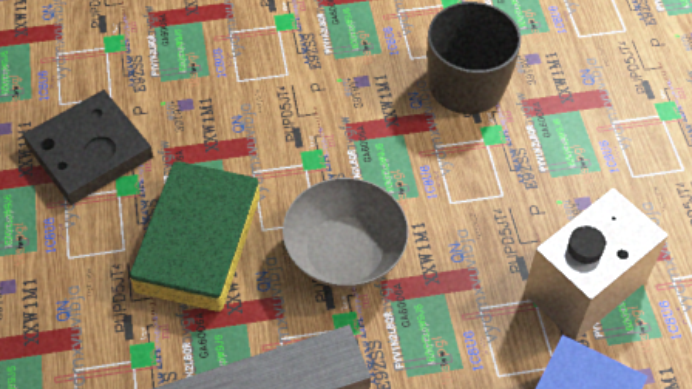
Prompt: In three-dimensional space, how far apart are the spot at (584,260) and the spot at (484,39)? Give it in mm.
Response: 258 millimetres

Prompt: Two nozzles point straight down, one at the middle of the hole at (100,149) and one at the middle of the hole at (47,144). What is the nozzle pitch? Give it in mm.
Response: 44 millimetres

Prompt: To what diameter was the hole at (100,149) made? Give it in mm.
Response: 26 millimetres

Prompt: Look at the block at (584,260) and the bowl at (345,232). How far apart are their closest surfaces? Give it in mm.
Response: 94 millimetres

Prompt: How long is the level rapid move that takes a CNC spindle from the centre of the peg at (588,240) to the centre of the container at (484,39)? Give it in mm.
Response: 215 millimetres

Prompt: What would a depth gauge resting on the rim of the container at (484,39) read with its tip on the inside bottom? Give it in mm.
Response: 60 millimetres

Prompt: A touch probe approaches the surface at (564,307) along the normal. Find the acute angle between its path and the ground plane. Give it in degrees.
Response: 0°

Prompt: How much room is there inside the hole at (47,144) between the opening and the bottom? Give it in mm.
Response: 12 millimetres

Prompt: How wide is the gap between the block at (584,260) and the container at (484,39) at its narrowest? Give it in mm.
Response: 140 millimetres

